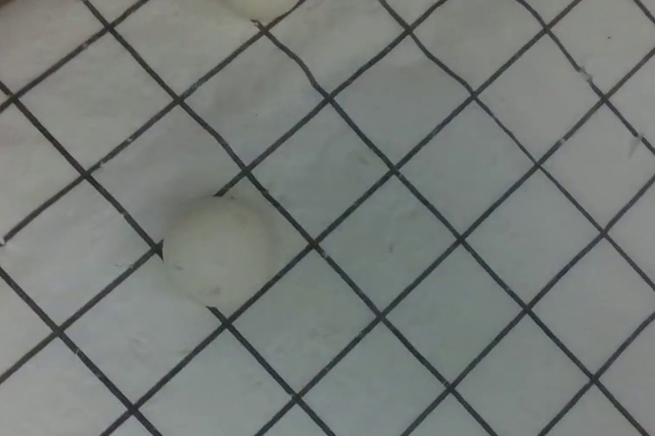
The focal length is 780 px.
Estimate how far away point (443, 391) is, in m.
0.309
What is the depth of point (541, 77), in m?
0.339
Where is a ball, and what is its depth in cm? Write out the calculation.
Position in the image: (218, 242)
Edge pixels: (187, 295), (255, 208)
Apparent size = √((255 - 187)² + (295 - 208)²) = 110 px
Physical size ≈ 3.9 cm
Distance from the camera = focal length × physical size / apparent size = 780 × 3.9 / 110 = 27.7 cm
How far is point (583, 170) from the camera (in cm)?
33.5
